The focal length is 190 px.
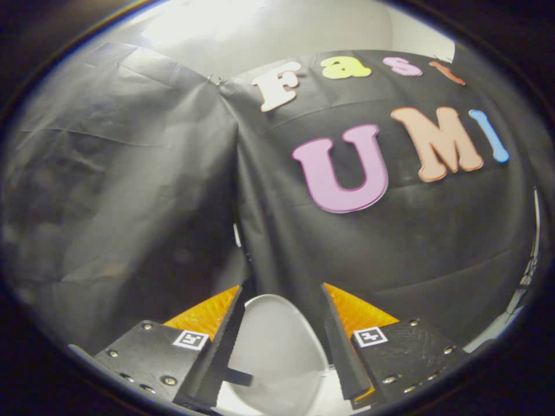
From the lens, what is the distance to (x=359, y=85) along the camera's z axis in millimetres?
614

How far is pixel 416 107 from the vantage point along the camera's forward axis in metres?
0.503

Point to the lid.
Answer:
(278, 347)

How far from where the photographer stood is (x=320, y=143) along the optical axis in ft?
2.172

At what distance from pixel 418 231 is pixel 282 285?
514 millimetres

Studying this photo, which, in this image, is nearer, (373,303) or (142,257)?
(142,257)

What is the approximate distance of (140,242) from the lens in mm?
284

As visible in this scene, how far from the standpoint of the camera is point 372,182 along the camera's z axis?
567 mm

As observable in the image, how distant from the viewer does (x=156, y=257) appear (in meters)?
0.306

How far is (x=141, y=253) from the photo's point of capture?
0.917 feet

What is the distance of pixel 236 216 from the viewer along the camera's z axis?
617mm

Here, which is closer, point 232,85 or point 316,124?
point 316,124

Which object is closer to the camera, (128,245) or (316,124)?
(128,245)

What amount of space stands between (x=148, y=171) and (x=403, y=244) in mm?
754

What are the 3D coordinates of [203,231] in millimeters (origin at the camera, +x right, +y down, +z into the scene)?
(-185, 68, 447)

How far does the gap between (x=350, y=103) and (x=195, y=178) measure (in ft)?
2.204

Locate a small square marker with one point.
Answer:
(191, 338)

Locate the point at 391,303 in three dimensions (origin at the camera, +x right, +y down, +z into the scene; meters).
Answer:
(0.380, 0.364, 0.473)

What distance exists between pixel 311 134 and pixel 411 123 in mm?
406

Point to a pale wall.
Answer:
[255, 34]
